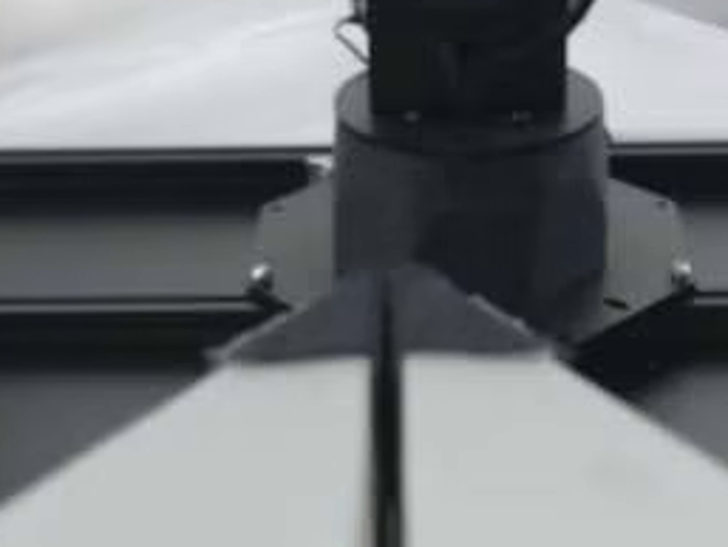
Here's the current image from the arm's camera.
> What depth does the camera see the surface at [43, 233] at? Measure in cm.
92.3 cm.
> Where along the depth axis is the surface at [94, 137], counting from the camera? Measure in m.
1.029 m.
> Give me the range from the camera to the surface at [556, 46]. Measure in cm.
70.9 cm.
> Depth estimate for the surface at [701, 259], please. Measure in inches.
34.7 in.
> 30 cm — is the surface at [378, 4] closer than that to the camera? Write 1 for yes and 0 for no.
0
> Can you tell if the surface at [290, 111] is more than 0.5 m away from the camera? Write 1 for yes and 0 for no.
1
